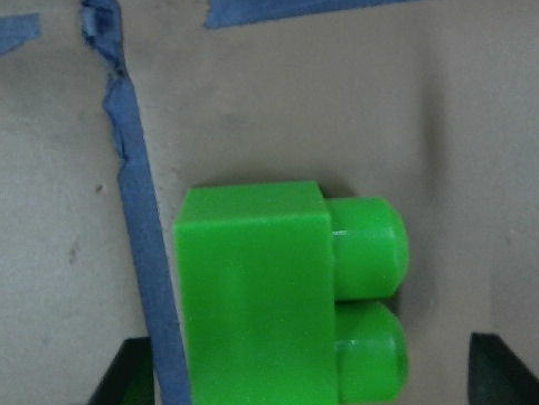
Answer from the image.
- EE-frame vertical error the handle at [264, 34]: No handle in this image
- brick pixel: [256, 305]
